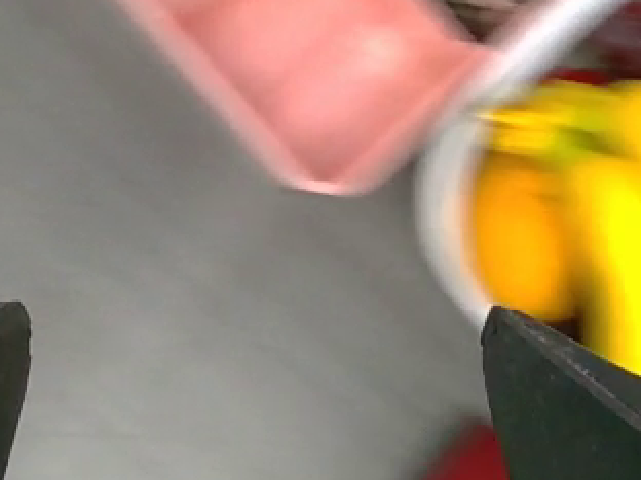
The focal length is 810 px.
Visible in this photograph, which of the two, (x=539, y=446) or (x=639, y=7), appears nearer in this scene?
(x=539, y=446)

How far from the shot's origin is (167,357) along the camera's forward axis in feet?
1.47

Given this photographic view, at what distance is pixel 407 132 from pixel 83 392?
0.23 meters

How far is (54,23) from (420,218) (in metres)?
0.24

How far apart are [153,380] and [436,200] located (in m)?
0.18

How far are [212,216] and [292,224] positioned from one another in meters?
0.05

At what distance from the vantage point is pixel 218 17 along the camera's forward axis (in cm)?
45.4

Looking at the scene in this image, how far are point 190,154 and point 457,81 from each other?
153mm

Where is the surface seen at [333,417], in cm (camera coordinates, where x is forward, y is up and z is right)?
(46.3, -10.1, 0.7)

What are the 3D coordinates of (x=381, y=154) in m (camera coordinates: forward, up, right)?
(0.406, 0.043, 0.030)

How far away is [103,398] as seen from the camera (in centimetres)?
44.0

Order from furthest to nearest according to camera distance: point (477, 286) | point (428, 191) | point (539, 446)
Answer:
point (428, 191) > point (477, 286) > point (539, 446)

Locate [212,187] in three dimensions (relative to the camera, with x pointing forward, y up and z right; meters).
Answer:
(0.458, 0.030, -0.062)

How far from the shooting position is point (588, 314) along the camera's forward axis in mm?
357

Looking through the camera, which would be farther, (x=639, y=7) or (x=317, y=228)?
(x=317, y=228)

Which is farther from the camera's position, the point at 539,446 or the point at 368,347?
the point at 368,347

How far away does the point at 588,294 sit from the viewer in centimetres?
35.0

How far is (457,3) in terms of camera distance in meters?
0.42

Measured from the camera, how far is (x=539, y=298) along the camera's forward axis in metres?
0.36

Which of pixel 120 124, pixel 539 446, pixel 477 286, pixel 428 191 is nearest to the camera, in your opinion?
pixel 539 446

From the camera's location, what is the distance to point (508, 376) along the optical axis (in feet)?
0.45

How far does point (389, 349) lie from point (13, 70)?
0.27 metres

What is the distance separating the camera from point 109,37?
45.2 centimetres
